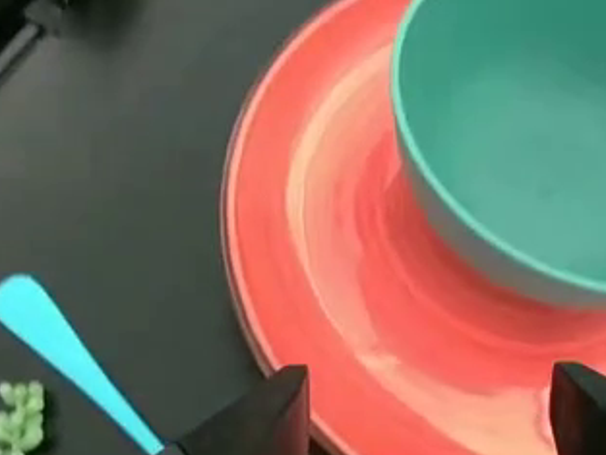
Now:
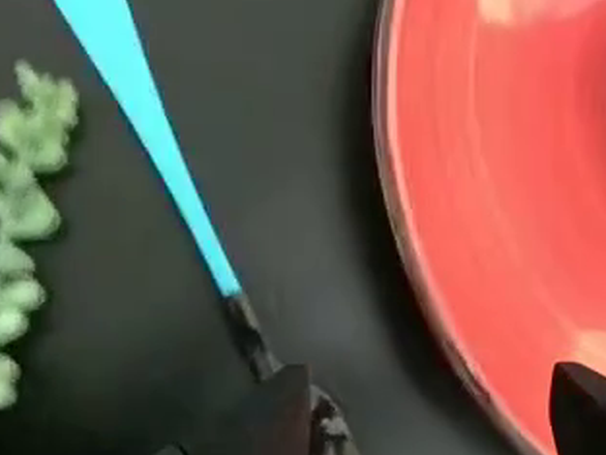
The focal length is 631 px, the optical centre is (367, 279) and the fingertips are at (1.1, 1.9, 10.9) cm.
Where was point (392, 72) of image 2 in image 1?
[240, 288]
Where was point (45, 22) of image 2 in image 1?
[8, 346]
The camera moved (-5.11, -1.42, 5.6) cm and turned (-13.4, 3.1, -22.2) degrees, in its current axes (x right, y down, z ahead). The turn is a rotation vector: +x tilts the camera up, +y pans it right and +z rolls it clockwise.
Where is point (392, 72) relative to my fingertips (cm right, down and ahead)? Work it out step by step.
Match in image 1: (240, 288)
Lens distortion: small
With the camera's turn undone = (240, 288) rotated by (13.4, -3.1, 22.2) degrees = (235, 83)
Parallax in x = 235 - 392 = -157 px
Pixels from centre = 235 - 367 = -132 px
Depth = (focal length × move right - pixels from centre × move ahead) / parallax = (631 × (-5.11) - (-132) × 5.6) / (-157) = (-3224.41 - (-739.2)) / (-157) = -2485.21 / (-157) = 15.8 cm
Right of the camera = (x - centre x) × depth / focal length = (392 - 367) × 15.8 / 631 = 0.6 cm
Down from the camera = (y - centre y) × depth / focal length = (72 - 279) × 15.8 / 631 = -5.2 cm
From the fingertips = (right, down, depth) - fingertips = (0.6, -5.2, 15.8) - (1.1, 1.9, 10.9) = (-0.5, -7.1, 4.9) cm
Between the fingers? no
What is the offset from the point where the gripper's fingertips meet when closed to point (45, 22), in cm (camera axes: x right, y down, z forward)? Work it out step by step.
Match in image 1: (8, 346)
Lens distortion: small
With the camera's turn undone = (8, 346) rotated by (13.4, -3.1, 22.2) degrees = (-19, 44)
Parallax in x = -19 - 45 = -64 px
Pixels from centre = -19 - 367 = -386 px
Depth = (focal length × move right - pixels from centre × move ahead) / parallax = (631 × (-5.11) - (-386) × 5.6) / (-64) = (-3224.41 - (-2161.6)) / (-64) = -1062.81 / (-64) = 16.6 cm
Right of the camera = (x - centre x) × depth / focal length = (45 - 367) × 16.6 / 631 = -8.5 cm
Down from the camera = (y - centre y) × depth / focal length = (22 - 279) × 16.6 / 631 = -6.8 cm
From the fingertips = (right, down, depth) - fingertips = (-8.5, -6.8, 16.6) - (1.1, 1.9, 10.9) = (-9.6, -8.7, 5.7) cm
Between the fingers? no
